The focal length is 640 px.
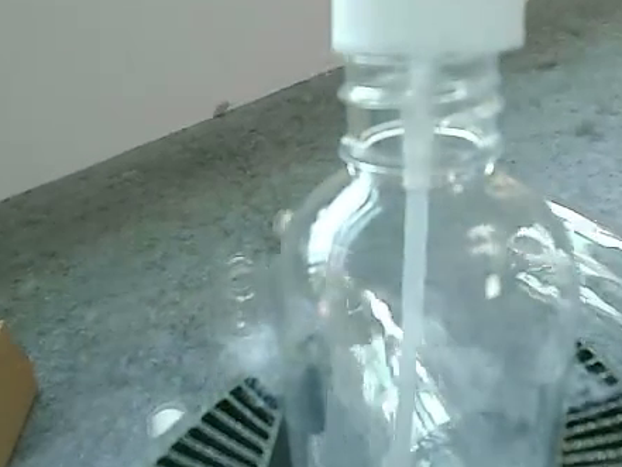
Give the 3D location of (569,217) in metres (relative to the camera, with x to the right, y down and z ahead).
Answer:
(0.136, -0.008, 0.330)

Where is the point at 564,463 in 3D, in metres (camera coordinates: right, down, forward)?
(0.035, 0.031, 0.084)

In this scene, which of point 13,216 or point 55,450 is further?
point 13,216

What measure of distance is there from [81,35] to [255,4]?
0.126 m

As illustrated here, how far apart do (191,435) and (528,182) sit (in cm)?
30.7

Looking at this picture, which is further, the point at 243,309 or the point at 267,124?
the point at 267,124

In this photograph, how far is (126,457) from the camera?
255 mm

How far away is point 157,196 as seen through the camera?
1.357 ft

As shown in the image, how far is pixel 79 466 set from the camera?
0.256 metres

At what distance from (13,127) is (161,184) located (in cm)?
10.2

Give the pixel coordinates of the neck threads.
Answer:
[422, 100]

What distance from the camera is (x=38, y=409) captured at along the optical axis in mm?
284

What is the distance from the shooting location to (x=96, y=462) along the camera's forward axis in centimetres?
25.6

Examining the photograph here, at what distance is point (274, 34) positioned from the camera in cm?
49.3

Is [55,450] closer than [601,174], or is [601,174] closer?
[55,450]

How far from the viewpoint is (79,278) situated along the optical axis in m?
0.358

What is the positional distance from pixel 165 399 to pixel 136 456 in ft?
0.092

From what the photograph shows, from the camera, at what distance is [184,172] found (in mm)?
433
